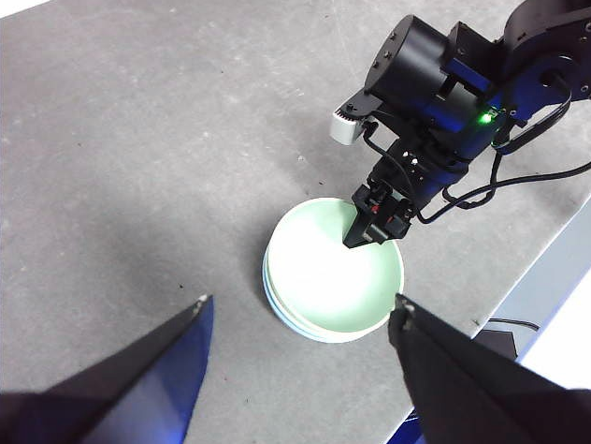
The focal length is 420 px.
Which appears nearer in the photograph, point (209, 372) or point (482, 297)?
point (209, 372)

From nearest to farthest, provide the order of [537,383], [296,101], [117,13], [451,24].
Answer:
[537,383] → [296,101] → [117,13] → [451,24]

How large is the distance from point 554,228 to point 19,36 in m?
0.81

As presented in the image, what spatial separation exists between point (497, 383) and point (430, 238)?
0.47 metres

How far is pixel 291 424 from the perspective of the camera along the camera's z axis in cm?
40.7

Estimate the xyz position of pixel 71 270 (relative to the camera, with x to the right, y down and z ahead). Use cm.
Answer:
(-24.0, 5.2, 46.3)

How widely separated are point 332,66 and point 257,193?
27.4 cm

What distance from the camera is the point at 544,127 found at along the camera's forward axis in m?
0.32

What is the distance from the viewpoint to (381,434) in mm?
410

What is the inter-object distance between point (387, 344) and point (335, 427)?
10.1 centimetres

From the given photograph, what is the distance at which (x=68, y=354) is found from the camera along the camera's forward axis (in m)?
0.42

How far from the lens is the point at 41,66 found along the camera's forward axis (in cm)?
61.2

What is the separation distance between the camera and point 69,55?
0.63 meters

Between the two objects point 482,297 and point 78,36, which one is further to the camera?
point 78,36

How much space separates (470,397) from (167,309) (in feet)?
1.34

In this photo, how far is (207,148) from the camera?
56.8 centimetres

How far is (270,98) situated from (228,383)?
0.40 meters

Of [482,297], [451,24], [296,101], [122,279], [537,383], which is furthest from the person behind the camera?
[451,24]

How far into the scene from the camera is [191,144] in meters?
0.57

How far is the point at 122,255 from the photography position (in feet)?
1.57

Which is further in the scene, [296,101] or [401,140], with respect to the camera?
[296,101]

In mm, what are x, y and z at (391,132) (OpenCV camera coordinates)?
(139, -130, 616)

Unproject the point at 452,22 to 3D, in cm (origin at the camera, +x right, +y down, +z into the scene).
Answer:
(28.6, -36.3, 77.6)
